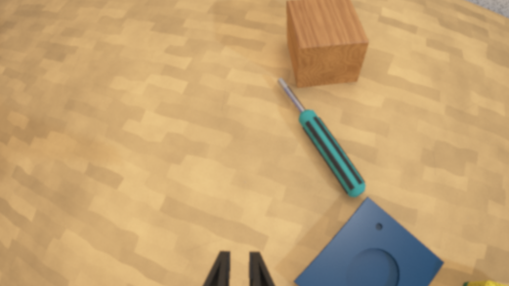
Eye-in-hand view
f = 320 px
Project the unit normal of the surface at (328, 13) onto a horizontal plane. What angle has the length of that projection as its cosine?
90 deg
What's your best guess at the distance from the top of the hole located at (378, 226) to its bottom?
0.4 centimeters
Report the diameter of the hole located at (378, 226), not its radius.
0.5 centimeters
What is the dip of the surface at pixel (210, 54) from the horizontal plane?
0 deg
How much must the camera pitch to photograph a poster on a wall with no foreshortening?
66 deg
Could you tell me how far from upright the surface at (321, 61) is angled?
0 deg
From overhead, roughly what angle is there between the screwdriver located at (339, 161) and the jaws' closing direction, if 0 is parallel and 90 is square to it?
61 deg
